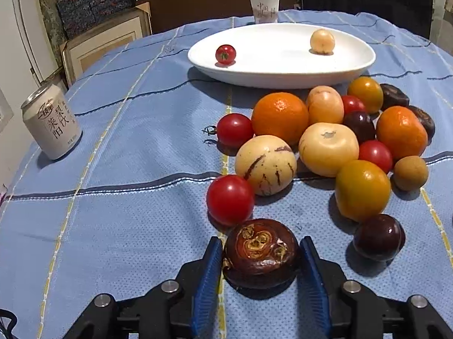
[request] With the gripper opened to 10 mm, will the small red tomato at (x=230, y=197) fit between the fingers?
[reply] no
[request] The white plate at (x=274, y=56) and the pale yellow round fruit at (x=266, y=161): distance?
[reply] roughly 239 mm
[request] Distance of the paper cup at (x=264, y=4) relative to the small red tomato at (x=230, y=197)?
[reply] roughly 495 mm
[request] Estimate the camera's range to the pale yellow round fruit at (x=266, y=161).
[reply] roughly 139 mm
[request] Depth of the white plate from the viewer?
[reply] roughly 301 mm
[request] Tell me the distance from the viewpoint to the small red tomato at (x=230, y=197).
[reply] roughly 129 mm
